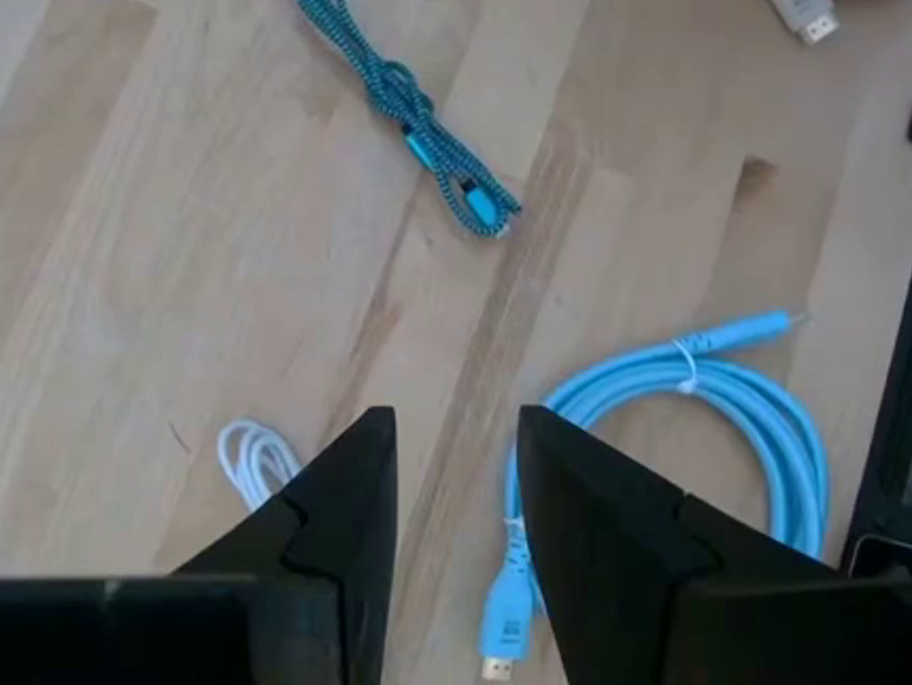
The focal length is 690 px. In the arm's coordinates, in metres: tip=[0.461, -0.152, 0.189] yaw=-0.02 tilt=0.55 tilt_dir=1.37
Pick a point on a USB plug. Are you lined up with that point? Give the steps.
USB plug: pixel (502, 628)
Where the gripper would land: (366, 436)
Gap right in the image ~ 0.053 m
Gap up in the image ~ -0.075 m
Image right, in the arm's axes = (cos(yaw), sin(yaw)) = (cos(-0.02), sin(-0.02)) = (1.000, -0.020)
Image up, in the arm's axes = (-sin(yaw), cos(yaw)) = (0.020, 1.000)
Move = gap right * image right + gap up * image up = 0.053 * (1.000, -0.020) + (-0.075) * (0.020, 1.000) = (0.051, -0.076) m
Target = tip + move = (0.461, -0.152) + (0.051, -0.076) = (0.512, -0.228) m
Distance to move = sqrt(0.051**2 + (-0.076)**2) = 0.092 m
Lined up (within 0.02 m)? 0.092 >= 0.02, so no
